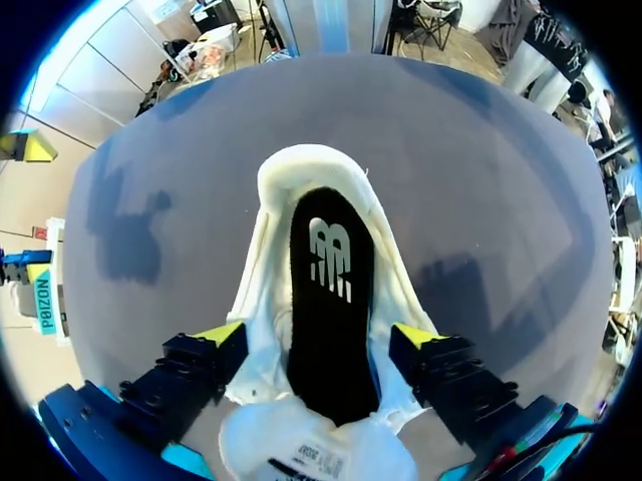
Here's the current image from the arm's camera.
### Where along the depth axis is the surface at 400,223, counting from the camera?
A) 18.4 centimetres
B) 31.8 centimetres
A

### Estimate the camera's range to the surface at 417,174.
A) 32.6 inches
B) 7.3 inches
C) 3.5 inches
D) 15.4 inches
B

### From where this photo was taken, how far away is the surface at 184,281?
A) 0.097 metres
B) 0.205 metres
B

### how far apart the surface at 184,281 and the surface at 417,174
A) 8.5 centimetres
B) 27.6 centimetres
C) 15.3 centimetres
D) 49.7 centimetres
B

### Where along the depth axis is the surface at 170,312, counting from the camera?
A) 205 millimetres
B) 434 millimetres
A

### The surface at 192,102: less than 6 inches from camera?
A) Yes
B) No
B

